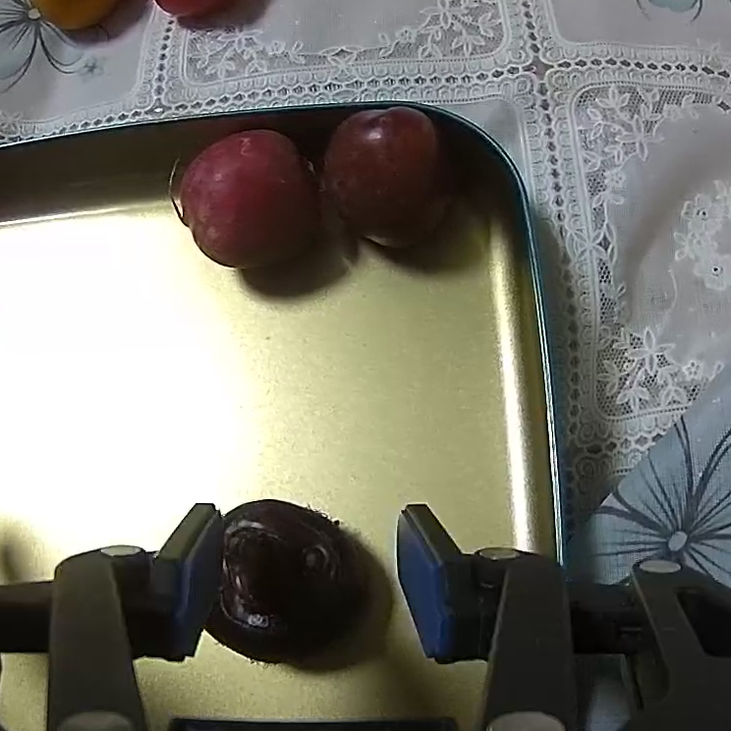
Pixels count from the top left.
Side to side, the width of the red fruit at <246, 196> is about 3.9 cm.
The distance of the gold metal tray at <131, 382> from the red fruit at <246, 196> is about 7.1 cm.
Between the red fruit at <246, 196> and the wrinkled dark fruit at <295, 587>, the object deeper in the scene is the red fruit.
